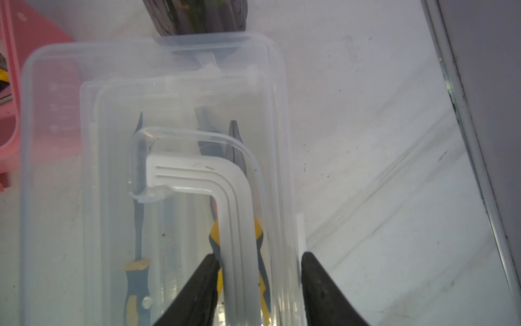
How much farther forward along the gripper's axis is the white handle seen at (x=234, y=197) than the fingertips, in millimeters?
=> 15 millimeters
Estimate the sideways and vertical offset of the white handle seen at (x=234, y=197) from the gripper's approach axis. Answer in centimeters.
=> left: 1.3 centimeters and up: 2.8 centimeters
